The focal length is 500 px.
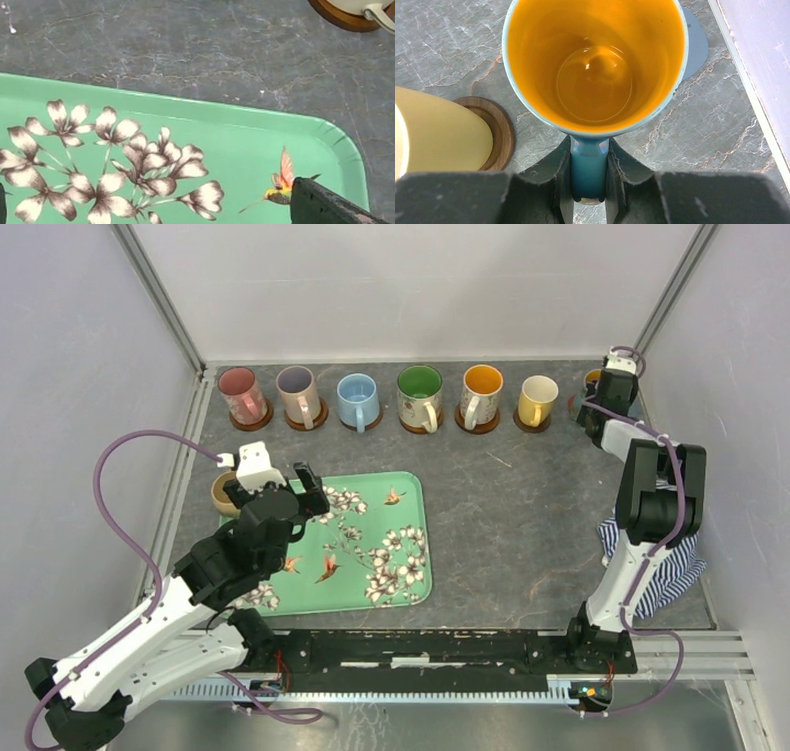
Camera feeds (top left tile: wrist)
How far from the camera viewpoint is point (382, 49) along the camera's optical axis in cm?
52.3

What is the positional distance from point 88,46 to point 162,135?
10.0 cm

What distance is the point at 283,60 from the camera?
18.86 inches

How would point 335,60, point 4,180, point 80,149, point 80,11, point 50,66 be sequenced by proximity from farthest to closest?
point 335,60, point 80,11, point 50,66, point 80,149, point 4,180

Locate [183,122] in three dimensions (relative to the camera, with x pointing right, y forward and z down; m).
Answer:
(-0.013, 0.416, 0.009)

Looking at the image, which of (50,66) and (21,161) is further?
(50,66)

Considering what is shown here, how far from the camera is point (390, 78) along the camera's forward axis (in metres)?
0.511

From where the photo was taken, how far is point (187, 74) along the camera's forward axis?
440mm

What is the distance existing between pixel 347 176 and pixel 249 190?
92 mm

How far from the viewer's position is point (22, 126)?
0.372m

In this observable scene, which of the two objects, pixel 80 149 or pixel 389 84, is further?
pixel 389 84

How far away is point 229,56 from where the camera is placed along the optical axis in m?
0.462

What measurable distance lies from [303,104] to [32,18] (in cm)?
25.3

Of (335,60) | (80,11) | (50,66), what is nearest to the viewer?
(50,66)

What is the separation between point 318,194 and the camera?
0.422ft

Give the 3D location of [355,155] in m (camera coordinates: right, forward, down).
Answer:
(0.135, 0.439, 0.038)

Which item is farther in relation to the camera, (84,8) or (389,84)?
(389,84)

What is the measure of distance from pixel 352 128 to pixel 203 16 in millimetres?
172

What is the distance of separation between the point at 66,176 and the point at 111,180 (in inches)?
1.38

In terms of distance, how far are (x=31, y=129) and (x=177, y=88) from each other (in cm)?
13.0

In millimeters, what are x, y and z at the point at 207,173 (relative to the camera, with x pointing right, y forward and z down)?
(7, 405, 50)

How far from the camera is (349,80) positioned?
493mm

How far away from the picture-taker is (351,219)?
0.110 metres
